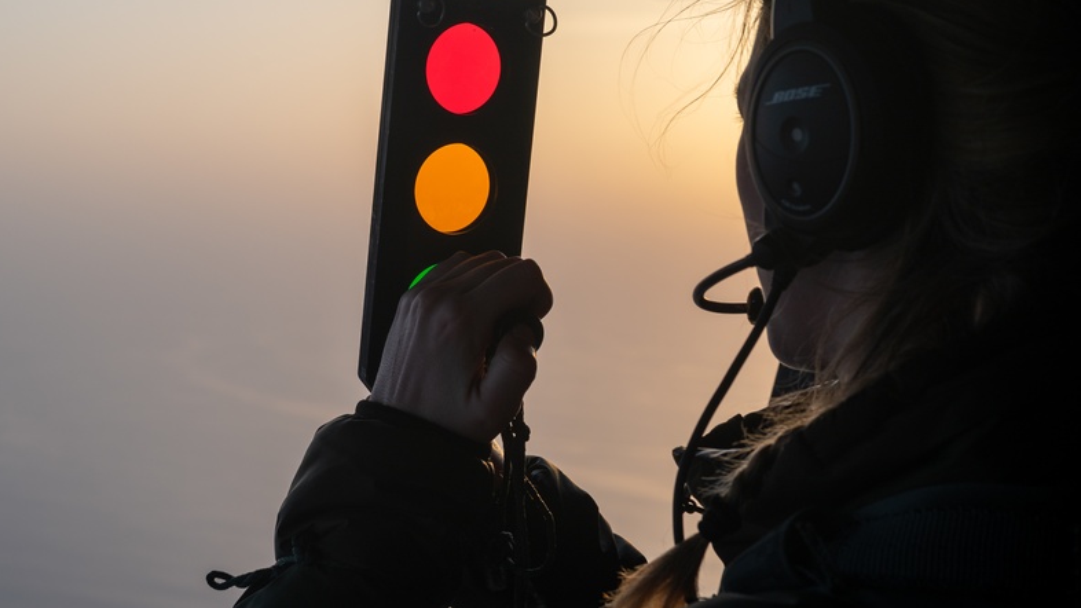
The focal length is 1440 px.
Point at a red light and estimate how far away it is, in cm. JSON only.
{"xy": [462, 68], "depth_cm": 70.6}
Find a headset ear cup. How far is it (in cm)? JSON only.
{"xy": [836, 128], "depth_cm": 57.1}
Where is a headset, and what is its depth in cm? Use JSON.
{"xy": [831, 96], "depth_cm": 57.1}
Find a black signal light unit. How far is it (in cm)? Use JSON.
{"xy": [450, 136], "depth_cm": 70.7}
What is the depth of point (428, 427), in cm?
64.2
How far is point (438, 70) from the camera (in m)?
0.70
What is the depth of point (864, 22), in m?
0.56
